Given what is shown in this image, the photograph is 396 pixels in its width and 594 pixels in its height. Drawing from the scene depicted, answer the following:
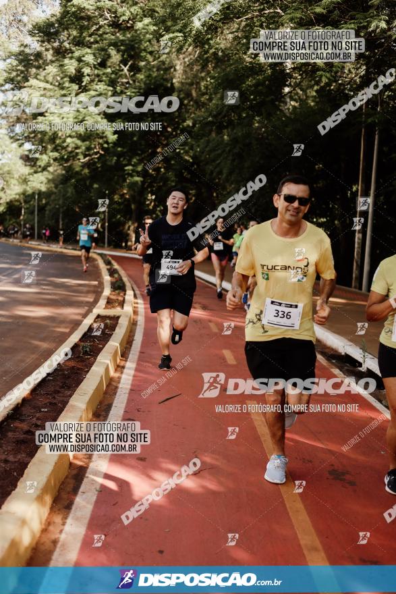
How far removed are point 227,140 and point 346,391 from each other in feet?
53.2

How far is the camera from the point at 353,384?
7852 millimetres

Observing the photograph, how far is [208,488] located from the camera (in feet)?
14.8

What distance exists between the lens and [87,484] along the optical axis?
451 centimetres

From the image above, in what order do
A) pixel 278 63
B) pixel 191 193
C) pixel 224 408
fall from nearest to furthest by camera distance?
pixel 224 408 → pixel 278 63 → pixel 191 193

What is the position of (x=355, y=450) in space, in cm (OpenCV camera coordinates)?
(144, 140, 548)

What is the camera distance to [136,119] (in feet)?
119

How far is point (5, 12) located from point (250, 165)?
32498mm

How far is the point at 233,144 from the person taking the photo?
21.9m

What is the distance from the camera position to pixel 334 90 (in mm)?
19828

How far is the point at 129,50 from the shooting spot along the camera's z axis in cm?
3316

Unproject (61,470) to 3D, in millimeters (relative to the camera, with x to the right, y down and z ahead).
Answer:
(-1030, 1302, 4520)

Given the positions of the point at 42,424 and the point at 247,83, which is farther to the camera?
the point at 247,83

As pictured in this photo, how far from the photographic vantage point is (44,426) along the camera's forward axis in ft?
18.1

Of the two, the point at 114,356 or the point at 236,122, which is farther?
the point at 236,122

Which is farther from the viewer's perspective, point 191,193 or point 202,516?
point 191,193

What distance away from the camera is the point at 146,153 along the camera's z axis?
37156mm

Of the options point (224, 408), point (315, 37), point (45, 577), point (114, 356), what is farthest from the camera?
point (315, 37)

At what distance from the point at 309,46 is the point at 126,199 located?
34.8 meters

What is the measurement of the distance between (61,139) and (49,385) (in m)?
27.2

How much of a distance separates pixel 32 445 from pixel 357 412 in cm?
351

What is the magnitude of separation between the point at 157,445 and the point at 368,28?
926 cm

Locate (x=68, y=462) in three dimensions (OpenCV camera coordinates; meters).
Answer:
(-1.03, 1.31, 4.79)
